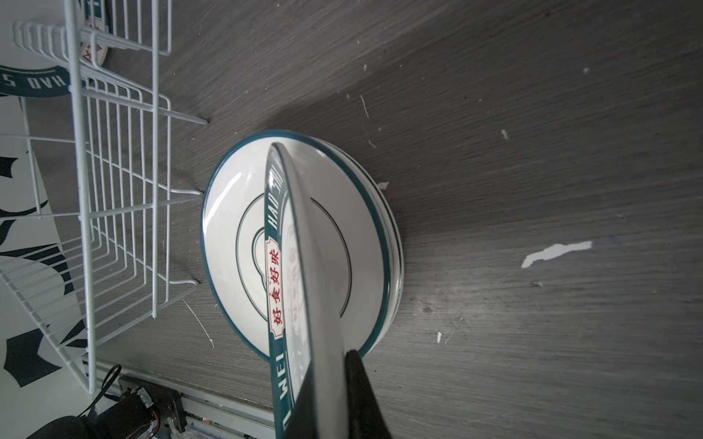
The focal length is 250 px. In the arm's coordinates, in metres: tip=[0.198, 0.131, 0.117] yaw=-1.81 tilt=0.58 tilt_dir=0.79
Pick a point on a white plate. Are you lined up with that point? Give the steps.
White plate: at (352, 240)
Where the gripper would land: (393, 292)
Offset right in the image ≈ -0.027 m
Offset up in the image ≈ 0.029 m
Image right, in the arm's axes = (cos(yaw), sin(yaw)) = (cos(-1.81), sin(-1.81)) = (-0.237, -0.972)
Image up, in the arm's axes = (-sin(yaw), cos(yaw)) = (0.972, -0.237)
Move = offset right × image right + offset up × image up = -0.027 × (-0.237, -0.972) + 0.029 × (0.972, -0.237) = (0.035, 0.019) m
Goal = tip + move = (0.198, 0.131) + (0.035, 0.019) = (0.233, 0.150) m
Length of the move = √(0.035² + 0.019²) = 0.040 m
Lined up (within 0.02 m)? 0.040 ≥ 0.02, so no
